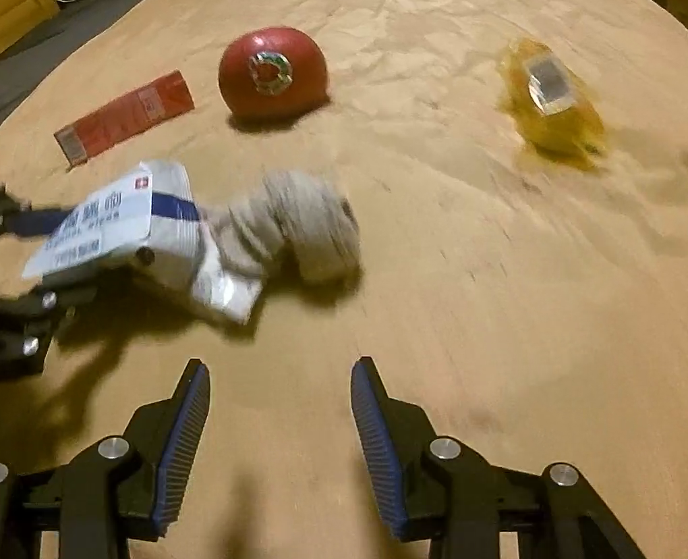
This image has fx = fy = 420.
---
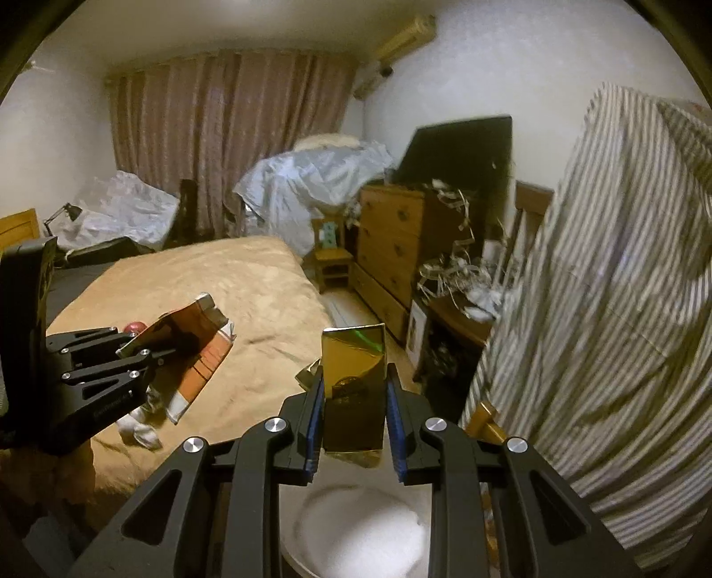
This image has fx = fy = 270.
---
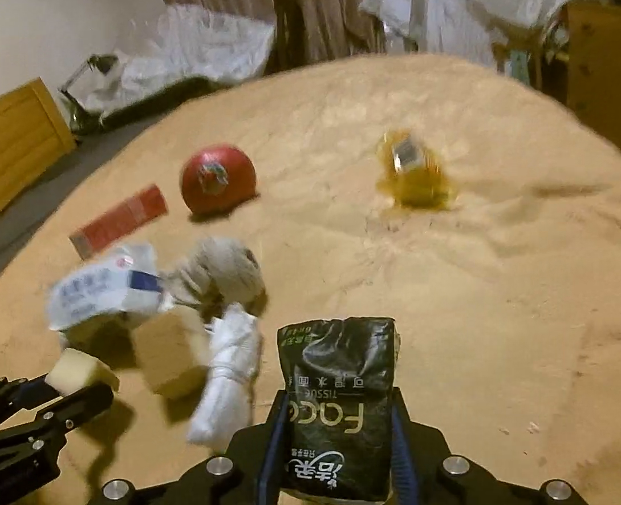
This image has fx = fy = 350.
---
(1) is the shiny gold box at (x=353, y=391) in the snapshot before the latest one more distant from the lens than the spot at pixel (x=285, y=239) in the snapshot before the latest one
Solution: No.
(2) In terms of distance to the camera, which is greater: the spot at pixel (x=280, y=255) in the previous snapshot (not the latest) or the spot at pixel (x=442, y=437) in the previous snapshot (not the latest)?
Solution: The spot at pixel (x=280, y=255) in the previous snapshot (not the latest) is further.
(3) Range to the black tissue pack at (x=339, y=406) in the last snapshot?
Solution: 96 millimeters, roughly.
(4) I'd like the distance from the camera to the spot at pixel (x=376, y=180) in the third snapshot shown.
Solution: It's roughly 320 millimeters from the lens.
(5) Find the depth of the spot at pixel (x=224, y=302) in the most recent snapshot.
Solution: Its depth is about 217 millimeters.
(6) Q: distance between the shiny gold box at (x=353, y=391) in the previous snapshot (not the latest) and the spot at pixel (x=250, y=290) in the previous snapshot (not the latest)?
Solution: Estimated: 786 millimeters.
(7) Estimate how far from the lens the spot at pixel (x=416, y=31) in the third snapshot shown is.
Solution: It's 1541 millimeters away.
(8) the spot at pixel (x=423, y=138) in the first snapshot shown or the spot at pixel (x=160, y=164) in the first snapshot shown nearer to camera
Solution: Should be the spot at pixel (x=160, y=164) in the first snapshot shown.
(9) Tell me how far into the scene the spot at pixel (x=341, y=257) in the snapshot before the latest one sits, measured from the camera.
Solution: About 2013 millimeters from the camera.
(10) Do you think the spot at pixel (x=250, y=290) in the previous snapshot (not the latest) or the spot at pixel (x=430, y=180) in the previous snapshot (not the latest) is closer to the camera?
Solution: The spot at pixel (x=250, y=290) in the previous snapshot (not the latest) is closer to the camera.
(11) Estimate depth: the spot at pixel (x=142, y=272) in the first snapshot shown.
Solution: About 175 millimeters from the camera.
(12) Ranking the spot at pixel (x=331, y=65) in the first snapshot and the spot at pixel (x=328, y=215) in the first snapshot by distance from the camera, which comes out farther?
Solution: It's the spot at pixel (x=331, y=65) in the first snapshot.
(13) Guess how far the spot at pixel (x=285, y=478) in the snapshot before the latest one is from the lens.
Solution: It's roughly 65 millimeters from the lens.
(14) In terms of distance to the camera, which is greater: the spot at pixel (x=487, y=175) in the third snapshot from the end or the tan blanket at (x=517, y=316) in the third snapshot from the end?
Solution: The spot at pixel (x=487, y=175) in the third snapshot from the end is further.
